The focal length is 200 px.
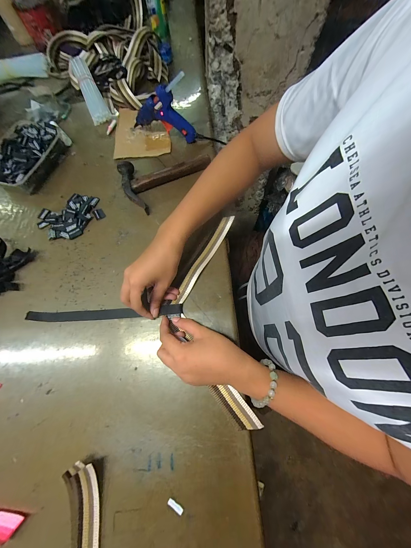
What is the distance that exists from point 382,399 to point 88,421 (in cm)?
34.1

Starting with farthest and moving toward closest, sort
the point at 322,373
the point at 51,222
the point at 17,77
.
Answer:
the point at 17,77 > the point at 51,222 > the point at 322,373

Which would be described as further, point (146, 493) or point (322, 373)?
point (146, 493)

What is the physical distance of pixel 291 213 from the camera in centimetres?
21.1

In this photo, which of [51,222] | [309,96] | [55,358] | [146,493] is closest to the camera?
[309,96]

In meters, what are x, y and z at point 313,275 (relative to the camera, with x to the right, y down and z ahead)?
(0.107, 0.002, 0.195)

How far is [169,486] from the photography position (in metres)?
0.25

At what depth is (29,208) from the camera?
403 mm

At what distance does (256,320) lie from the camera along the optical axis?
36.3cm

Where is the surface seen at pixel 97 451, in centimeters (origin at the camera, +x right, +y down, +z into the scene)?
(-14.3, 23.5, 26.1)

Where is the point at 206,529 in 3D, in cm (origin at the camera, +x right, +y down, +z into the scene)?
(0.1, 30.4, 23.4)

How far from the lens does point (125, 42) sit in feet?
1.73

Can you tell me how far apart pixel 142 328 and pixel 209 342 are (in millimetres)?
121

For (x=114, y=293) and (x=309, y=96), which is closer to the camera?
(x=309, y=96)

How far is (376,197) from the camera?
148 mm

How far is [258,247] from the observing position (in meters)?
0.49

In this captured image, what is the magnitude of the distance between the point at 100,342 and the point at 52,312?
102 millimetres

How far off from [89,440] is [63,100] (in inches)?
29.62

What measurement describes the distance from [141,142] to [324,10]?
1.313ft

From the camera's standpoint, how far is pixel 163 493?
247mm

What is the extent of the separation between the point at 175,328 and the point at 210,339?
0.07m

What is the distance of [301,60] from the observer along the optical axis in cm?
39.8

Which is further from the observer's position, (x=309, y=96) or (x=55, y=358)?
(x=55, y=358)
